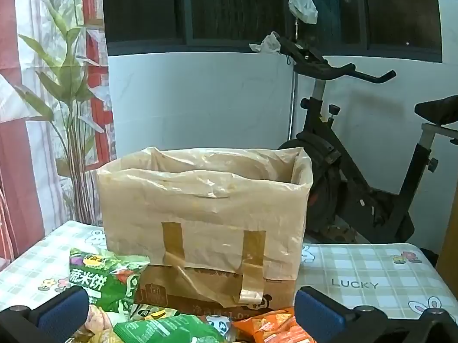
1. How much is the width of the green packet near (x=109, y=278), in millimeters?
103 millimeters
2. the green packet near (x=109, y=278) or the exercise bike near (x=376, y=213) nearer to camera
the green packet
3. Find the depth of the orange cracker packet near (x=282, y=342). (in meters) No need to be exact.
0.35 meters
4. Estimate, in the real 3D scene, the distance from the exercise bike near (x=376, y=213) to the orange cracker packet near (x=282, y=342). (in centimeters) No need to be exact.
108 centimeters
